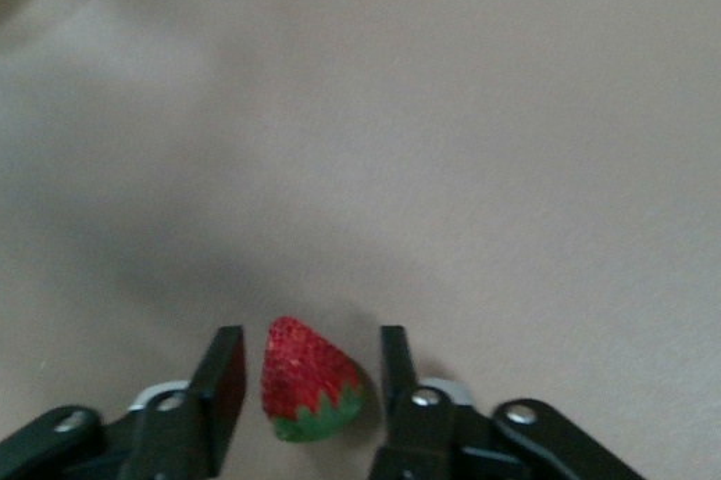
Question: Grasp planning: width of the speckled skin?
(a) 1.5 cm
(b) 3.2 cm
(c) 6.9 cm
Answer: b

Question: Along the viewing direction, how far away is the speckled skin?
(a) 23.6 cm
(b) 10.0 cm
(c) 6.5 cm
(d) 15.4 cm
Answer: d

